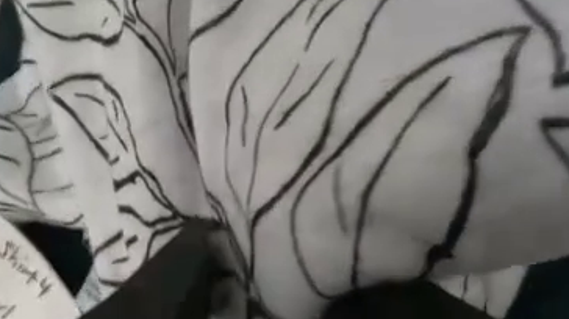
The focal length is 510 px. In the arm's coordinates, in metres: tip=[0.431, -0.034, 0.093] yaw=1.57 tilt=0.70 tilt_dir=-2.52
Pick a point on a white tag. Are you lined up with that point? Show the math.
White tag: pixel (8, 285)
Spot straight below the gripper: (261, 246)
Gap right in the picture ≈ -0.105 m
Gap up in the picture ≈ -0.013 m
Picture right, in the arm's axes = (cos(yaw), sin(yaw)) = (cos(1.57), sin(1.57)) = (0.001, 1.000)
Picture up, in the arm's axes = (-sin(yaw), cos(yaw)) = (-1.000, 0.001)
Move = gap right × picture right + gap up × picture up = -0.105 × (0.001, 1.000) + (-0.013) × (-1.000, 0.001) = (0.013, -0.105) m
New position = tip + move = (0.431, -0.034) + (0.013, -0.105) = (0.444, -0.139) m
Length of the move = √(0.013² + (-0.105)²) = 0.106 m
Lined up (within 0.02 m)? 0.106 ≥ 0.02, so no
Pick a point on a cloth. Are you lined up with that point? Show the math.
Cloth: pixel (282, 274)
Spot straight below the gripper: (261, 246)
Gap right in the picture ≈ 0.011 m
Gap up in the picture ≈ -0.005 m
Picture right, in the arm's axes = (cos(yaw), sin(yaw)) = (cos(1.57), sin(1.57)) = (0.001, 1.000)
Picture up, in the arm's axes = (-sin(yaw), cos(yaw)) = (-1.000, 0.001)
Move = gap right × picture right + gap up × picture up = 0.011 × (0.001, 1.000) + (-0.005) × (-1.000, 0.001) = (0.005, 0.011) m
New position = tip + move = (0.431, -0.034) + (0.005, 0.011) = (0.436, -0.023) m
Length of the move = √(0.005² + 0.011²) = 0.012 m
Lined up (within 0.02 m)? 0.012 < 0.02, so yes
